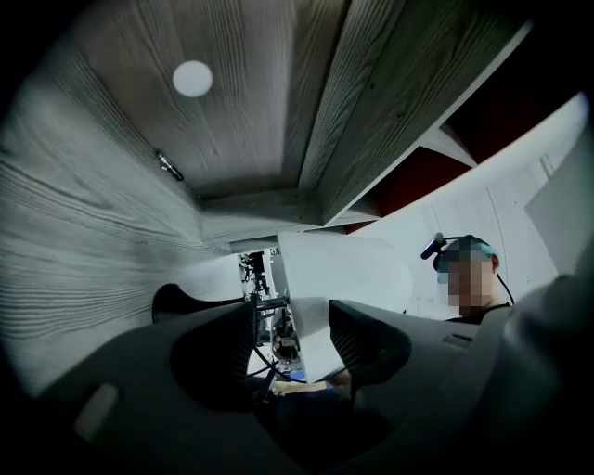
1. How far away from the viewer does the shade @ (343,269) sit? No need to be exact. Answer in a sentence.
It's 119 millimeters away.
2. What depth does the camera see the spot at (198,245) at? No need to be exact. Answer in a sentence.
That's 342 millimeters.
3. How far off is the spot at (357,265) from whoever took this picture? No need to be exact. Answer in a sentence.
It's roughly 123 millimeters from the lens.
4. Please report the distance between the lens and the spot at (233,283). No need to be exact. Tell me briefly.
Close to 590 millimeters.
